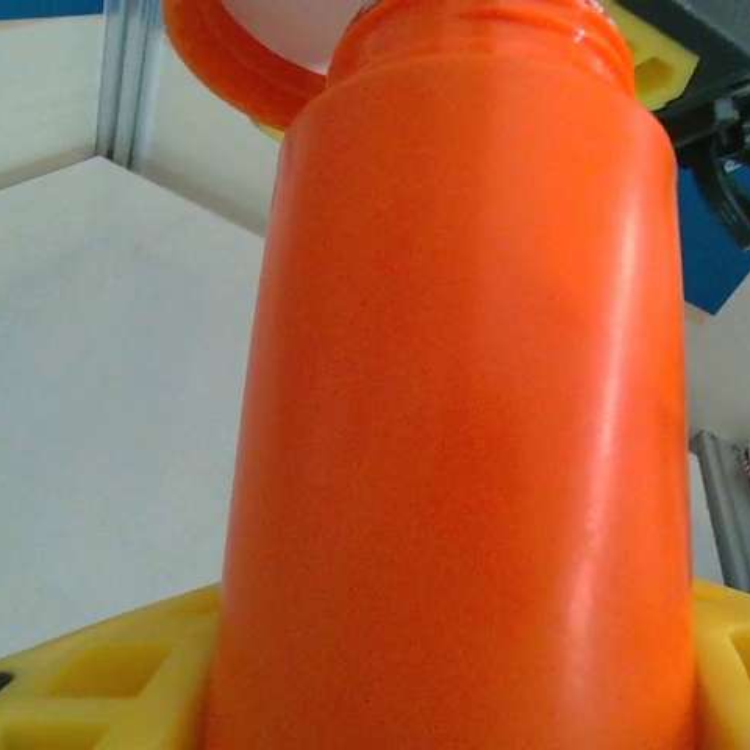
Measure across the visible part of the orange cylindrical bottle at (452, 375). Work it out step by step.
True size ≈ 4.6 cm
Edge pixels: (249, 375), (682, 375)
Size in pixels = 682 − 249 = 433 px
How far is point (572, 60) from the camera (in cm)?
7.0
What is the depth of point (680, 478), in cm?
6.4
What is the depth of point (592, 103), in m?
0.062
